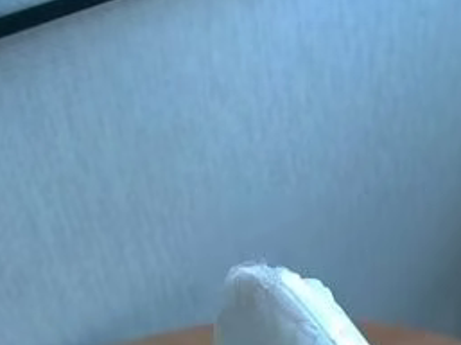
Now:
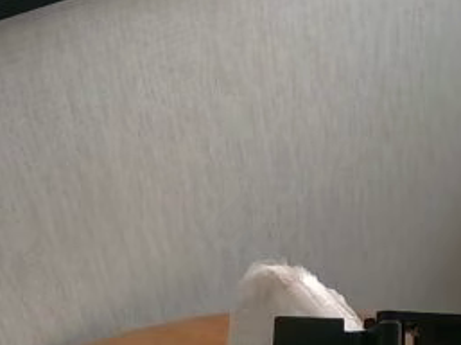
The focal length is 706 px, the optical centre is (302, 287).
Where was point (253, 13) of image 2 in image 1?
[247, 25]
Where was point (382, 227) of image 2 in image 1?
[381, 232]
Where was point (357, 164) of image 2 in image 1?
[354, 170]
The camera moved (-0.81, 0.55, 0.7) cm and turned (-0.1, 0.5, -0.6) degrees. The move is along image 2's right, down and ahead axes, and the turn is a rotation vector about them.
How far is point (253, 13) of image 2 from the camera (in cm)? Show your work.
In image 1: (247, 25)
Lens distortion: small
Corrected for the turn = (247, 25) rotated by (0.1, -0.5, 0.6) degrees = (244, 23)
Shift in y = 23 - 13 = 10 px
Pixels from centre = 23 - 287 = -264 px
Depth = (focal length * move down - pixels from centre * move ahead) / shift = (706 * 0.55 - (-264) * 0.7) / 10 = (388.3 - (-184.8)) / 10 = 573.1 / 10 = 57.3 cm
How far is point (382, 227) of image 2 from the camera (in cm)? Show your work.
In image 1: (381, 232)
Lens distortion: small
Corrected for the turn = (381, 232) rotated by (0.1, -0.5, 0.6) degrees = (375, 232)
Shift in x = 375 - 382 = -7 px, too small to triangulate
Depth by eye ~ 83.9 cm
